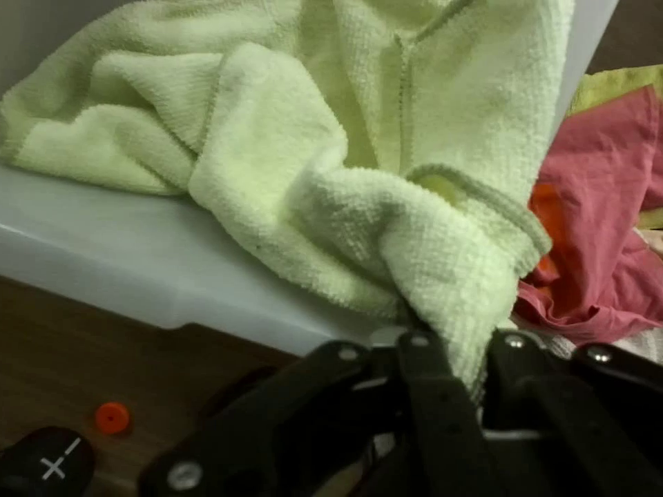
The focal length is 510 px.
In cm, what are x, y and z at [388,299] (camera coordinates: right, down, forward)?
(1.8, 1.6, 15.6)

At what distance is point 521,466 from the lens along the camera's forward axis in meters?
0.09

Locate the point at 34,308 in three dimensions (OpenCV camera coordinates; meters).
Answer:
(-0.338, 0.069, 0.588)

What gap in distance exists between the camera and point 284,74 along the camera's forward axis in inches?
8.03

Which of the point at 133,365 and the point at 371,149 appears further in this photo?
the point at 133,365

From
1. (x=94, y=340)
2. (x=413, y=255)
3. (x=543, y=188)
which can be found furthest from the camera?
(x=94, y=340)

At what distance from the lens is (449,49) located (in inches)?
7.71

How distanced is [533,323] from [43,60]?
0.42 metres

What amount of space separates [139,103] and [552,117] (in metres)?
0.17

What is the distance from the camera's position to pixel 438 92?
19.7 centimetres

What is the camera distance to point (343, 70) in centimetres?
22.0

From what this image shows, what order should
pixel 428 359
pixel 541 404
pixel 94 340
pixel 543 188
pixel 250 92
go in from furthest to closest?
1. pixel 94 340
2. pixel 543 188
3. pixel 250 92
4. pixel 428 359
5. pixel 541 404

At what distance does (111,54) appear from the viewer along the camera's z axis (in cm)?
22.3

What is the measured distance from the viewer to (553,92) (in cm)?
15.3

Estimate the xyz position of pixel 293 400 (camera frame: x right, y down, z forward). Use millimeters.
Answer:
(-8, 31, 103)

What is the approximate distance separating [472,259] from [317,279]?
4.9 centimetres

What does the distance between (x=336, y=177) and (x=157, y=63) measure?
11.5 centimetres

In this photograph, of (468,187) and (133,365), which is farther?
(133,365)

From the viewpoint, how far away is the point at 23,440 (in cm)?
58.3

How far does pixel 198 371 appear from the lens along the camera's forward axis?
587 millimetres

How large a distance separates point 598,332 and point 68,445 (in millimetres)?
573

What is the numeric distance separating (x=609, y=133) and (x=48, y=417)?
68.9 cm

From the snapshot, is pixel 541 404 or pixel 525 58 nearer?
pixel 541 404
